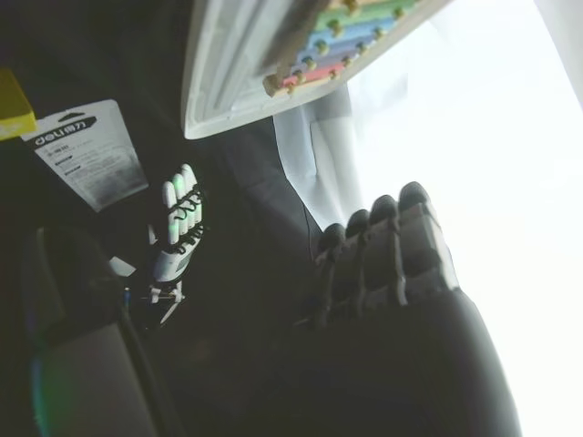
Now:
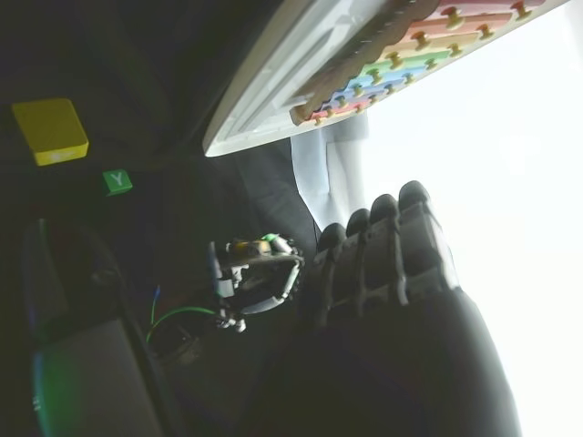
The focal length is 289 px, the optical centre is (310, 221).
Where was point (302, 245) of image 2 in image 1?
[297, 231]
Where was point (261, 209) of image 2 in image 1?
[253, 197]
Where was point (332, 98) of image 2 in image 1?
[297, 60]
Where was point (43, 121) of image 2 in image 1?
out of view
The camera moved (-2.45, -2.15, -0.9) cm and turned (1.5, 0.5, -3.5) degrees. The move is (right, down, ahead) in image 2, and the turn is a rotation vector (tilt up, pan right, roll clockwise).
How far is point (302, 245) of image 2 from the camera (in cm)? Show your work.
Same point in image 1: (297, 231)
Lens distortion: small
Without the rotation = (297, 231) rotated by (-1.5, -0.5, 3.5) degrees = (294, 238)
Shift in x = 294 − 302 = -8 px, too small to triangulate
Depth by eye ≈ 76.3 cm
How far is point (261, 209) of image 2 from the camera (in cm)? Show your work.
Same point in image 1: (253, 197)
Lens distortion: small
Without the rotation = (253, 197) rotated by (-1.5, -0.5, 3.5) degrees = (252, 201)
Shift in x = 252 − 261 = -9 px, too small to triangulate
Depth by eye ≈ 77.5 cm
